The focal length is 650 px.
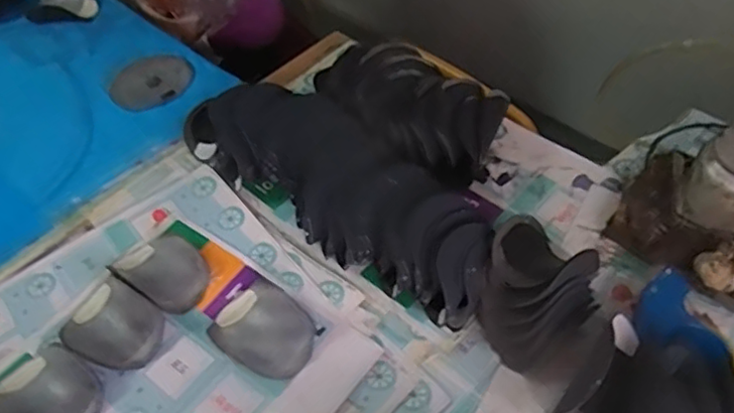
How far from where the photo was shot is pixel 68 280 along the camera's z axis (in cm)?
94.5

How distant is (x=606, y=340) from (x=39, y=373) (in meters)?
0.679

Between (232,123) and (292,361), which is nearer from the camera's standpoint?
(292,361)

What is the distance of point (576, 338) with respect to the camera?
76.8cm

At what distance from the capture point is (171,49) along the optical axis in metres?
1.258

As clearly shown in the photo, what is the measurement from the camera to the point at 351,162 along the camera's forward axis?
87.5 centimetres

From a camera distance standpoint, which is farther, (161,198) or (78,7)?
(78,7)

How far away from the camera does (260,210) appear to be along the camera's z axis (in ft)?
3.208

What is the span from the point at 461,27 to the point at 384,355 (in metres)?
1.654

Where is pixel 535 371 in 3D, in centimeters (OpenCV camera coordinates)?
(20.1, 19.6, 77.1)

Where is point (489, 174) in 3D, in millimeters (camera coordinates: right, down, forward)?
(190, -49, 1002)

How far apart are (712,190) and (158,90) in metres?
0.919

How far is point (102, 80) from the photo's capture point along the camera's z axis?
125.1 centimetres

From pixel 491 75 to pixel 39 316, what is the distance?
5.531 ft

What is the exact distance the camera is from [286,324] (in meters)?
0.815

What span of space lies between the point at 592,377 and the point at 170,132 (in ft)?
2.576

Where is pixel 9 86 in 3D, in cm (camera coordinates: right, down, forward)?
(-74.5, -25.1, 134.7)

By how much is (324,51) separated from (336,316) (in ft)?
1.944

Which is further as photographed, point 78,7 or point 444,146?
point 78,7

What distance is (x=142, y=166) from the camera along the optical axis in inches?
41.79

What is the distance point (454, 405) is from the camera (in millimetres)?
758

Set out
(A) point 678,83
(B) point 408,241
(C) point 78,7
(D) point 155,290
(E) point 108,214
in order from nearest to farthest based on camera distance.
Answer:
(B) point 408,241 < (D) point 155,290 < (E) point 108,214 < (C) point 78,7 < (A) point 678,83

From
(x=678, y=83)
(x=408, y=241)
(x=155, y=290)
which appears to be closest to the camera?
(x=408, y=241)
